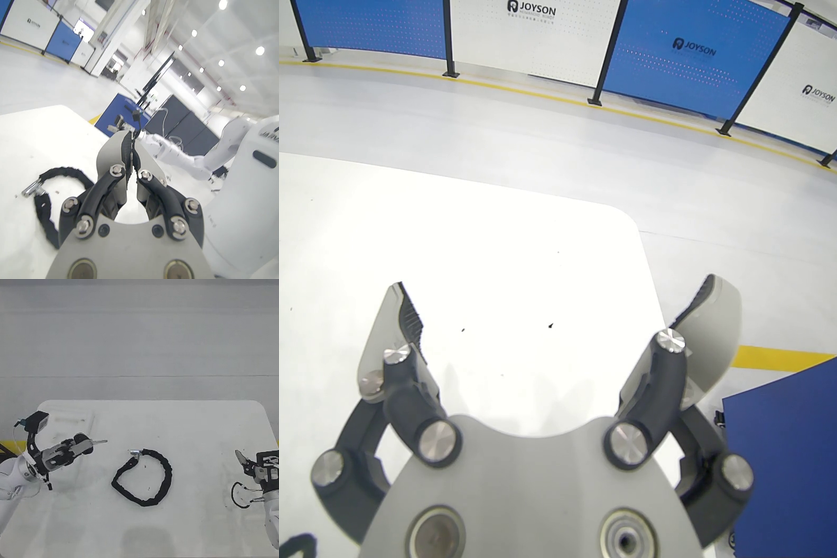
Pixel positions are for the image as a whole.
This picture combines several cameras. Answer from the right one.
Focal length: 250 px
Prompt: Tell me the distance from the viewpoint to pixel 697,129. Give it in centimeters.
Response: 258.4

Prompt: Tell me the distance from the viewpoint to pixel 317,338. Give it in centimeters.
Response: 21.4

Prompt: Tell me the distance from the viewpoint to pixel 571,148. Give it in centimeters.
Response: 177.9

Prompt: Tell me the distance from the viewpoint to pixel 495,235. Give it in centimeters.
Response: 33.9

Prompt: Tell me the distance from the viewpoint to pixel 368,445. Give it in centimeters.
Response: 7.1

Prompt: Tell me the distance from the viewpoint to pixel 409,149. Give it in centimeters.
Response: 140.8

